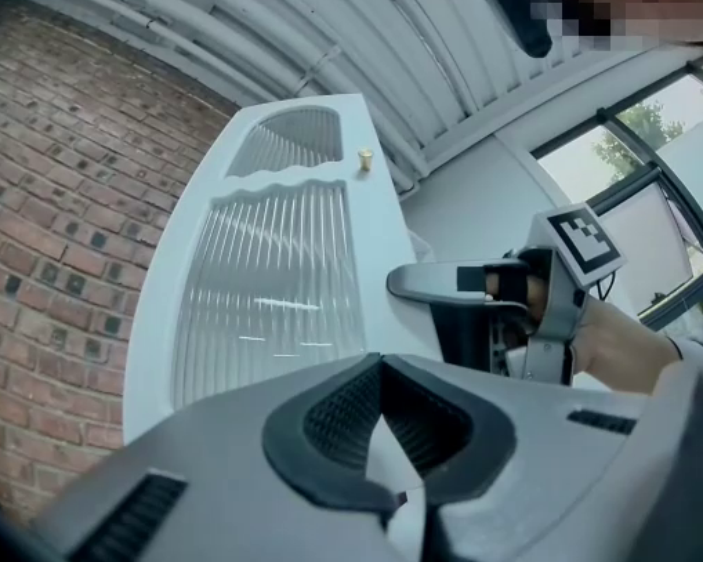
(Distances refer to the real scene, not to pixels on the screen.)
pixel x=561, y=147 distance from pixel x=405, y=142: 1.49 metres
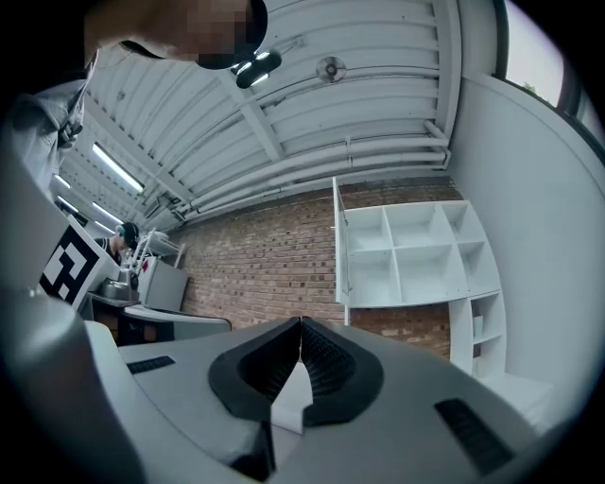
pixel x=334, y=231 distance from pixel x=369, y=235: 0.33 metres
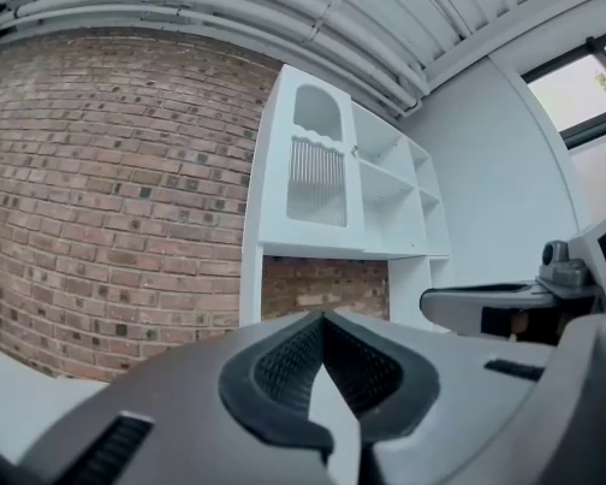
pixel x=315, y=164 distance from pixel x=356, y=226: 0.24 metres
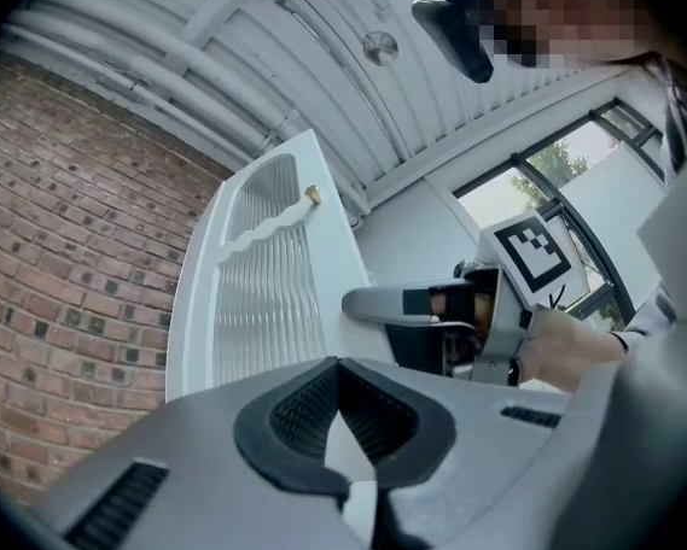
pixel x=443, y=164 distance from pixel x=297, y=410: 2.14 metres
